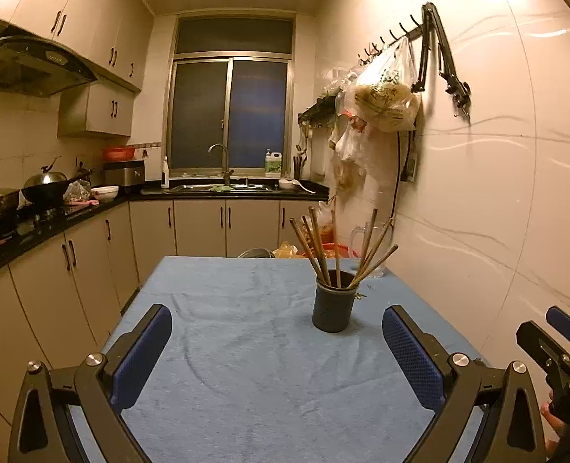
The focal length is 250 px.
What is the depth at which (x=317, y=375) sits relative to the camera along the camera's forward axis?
0.334 meters

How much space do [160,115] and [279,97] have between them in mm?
1093

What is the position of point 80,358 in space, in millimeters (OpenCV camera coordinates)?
(-1002, 627, 785)

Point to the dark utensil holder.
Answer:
[334, 305]

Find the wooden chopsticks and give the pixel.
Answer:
(318,247)

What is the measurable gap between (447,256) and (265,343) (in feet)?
1.853

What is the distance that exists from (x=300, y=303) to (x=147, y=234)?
1469mm

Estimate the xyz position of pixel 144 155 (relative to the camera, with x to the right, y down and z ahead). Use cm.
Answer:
(-125.4, -69.4, 190.4)

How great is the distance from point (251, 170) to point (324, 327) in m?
1.929

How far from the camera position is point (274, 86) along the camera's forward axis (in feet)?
6.601

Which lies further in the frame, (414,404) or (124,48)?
(124,48)

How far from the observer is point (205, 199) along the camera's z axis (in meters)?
1.589

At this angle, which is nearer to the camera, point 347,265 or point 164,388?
point 164,388

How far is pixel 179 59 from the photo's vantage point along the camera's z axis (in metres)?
1.769

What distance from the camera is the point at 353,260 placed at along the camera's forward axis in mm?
803

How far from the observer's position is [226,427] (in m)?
0.229

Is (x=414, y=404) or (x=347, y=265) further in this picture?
(x=347, y=265)

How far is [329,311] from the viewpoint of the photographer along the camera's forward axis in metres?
0.428

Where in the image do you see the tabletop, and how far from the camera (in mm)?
(235, 362), 346 mm

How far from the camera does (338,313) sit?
1.402 feet
